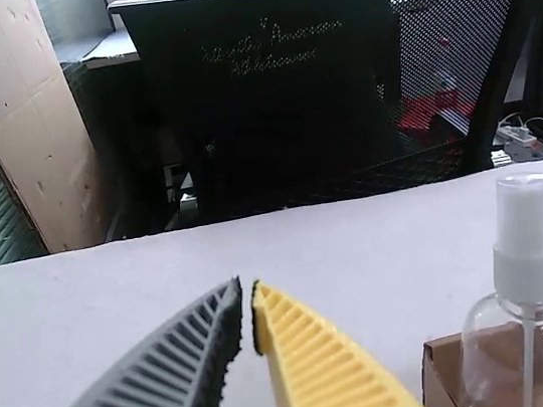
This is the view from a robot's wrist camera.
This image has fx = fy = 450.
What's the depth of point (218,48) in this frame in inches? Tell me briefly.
Somewhere near 19 in.

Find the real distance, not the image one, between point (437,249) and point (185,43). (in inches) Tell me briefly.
About 13 in.

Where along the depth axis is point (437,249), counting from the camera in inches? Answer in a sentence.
The camera is 14 in from point (437,249).

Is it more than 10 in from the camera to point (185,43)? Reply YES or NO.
YES.

